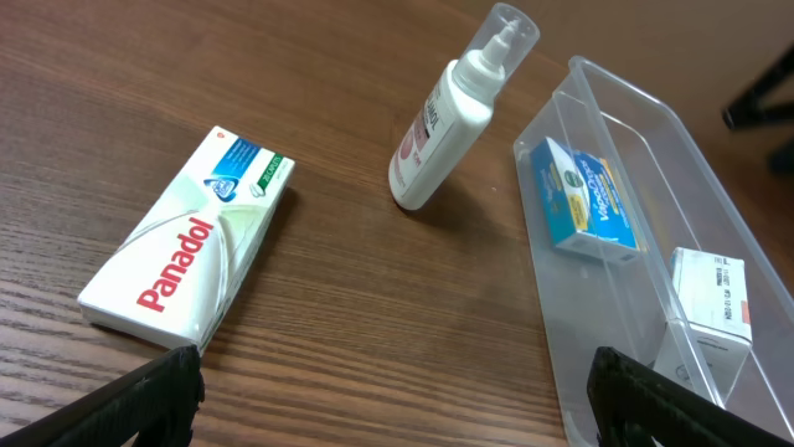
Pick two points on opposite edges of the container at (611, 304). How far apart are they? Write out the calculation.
Physical span ≈ 16.0 cm
Opposite edges: (536, 274), (752, 236)
Apparent span = sqrt((752 - 536)^2 + (274 - 236)^2) = 219 px
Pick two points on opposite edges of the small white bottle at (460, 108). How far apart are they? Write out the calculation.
Physical span ≈ 4.0 cm
Opposite edges: (431, 91), (486, 124)
Apparent span = sqrt((486 - 431)^2 + (124 - 91)^2) = 64 px
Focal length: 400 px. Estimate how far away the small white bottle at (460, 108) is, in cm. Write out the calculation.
Distance from the camera = focal length * physical span / apparent span = 400 * 4.0 / 64 = 25.0 cm
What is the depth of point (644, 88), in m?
0.645
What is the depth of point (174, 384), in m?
0.084
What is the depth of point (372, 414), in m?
0.209
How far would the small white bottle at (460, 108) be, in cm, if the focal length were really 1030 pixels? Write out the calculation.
Distance from the camera = focal length * physical span / apparent span = 1030 * 4.0 / 64 = 64.4 cm
